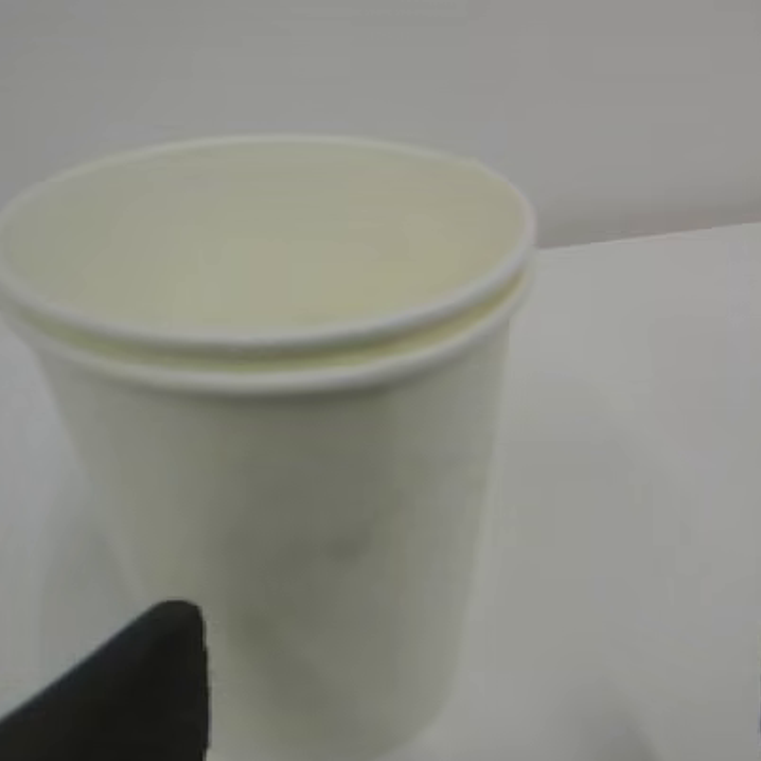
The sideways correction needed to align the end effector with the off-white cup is 2.9 centimetres to the left.
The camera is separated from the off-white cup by 10.6 centimetres.
